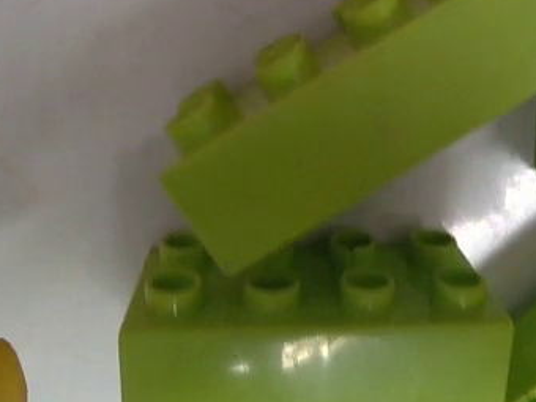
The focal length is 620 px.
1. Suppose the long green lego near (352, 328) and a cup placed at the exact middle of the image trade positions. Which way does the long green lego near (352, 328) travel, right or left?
left
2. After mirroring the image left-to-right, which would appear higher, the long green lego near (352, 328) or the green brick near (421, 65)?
the green brick
